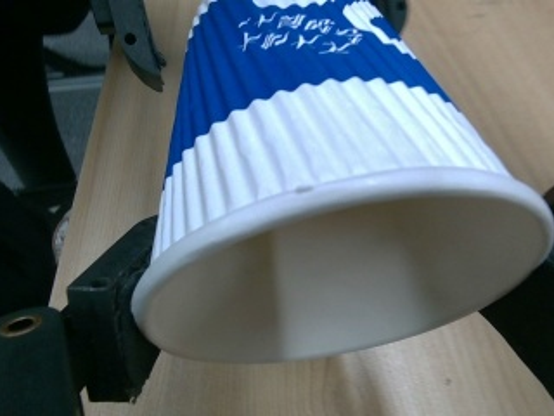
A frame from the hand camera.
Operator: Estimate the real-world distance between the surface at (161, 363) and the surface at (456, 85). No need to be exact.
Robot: roughly 25 centimeters
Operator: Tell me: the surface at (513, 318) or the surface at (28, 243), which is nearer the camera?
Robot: the surface at (513, 318)
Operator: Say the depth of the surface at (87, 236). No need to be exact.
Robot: roughly 20 centimeters
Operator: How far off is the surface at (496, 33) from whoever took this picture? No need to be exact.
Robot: roughly 29 centimeters
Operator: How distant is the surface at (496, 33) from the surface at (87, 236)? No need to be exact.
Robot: roughly 32 centimeters
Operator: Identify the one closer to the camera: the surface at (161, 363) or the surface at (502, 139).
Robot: the surface at (161, 363)
